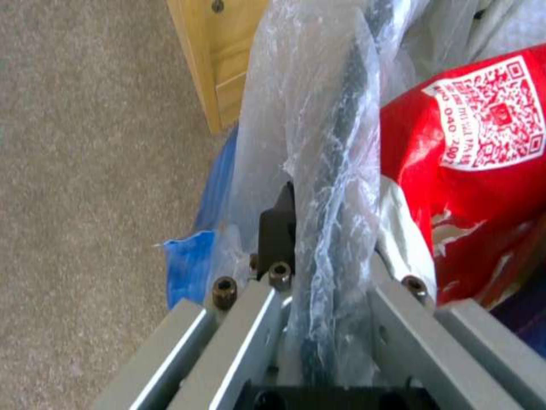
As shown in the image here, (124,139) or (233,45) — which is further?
(124,139)

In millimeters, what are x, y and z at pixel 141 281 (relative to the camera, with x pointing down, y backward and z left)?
(73, -347, 167)

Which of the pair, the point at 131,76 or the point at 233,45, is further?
the point at 131,76

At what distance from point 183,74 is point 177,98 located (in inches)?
1.15

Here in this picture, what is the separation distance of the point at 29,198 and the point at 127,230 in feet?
0.416

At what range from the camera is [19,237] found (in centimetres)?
34.0

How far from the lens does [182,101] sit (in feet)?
1.273

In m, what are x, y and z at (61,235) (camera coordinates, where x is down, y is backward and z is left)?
(0.030, -0.345, 0.268)

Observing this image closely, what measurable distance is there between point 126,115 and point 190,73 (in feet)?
0.321

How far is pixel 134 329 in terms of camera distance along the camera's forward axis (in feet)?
1.110

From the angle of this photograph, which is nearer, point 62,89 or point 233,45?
point 233,45

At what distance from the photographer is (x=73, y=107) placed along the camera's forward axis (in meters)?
0.371

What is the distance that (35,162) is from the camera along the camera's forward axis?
1.164 ft

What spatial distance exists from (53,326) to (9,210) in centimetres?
12.4

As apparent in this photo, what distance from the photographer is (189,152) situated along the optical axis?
378 millimetres

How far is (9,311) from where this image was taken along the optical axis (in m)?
0.327

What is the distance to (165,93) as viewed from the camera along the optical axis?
38.7cm

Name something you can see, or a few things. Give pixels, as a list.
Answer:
- red pack (472, 171)
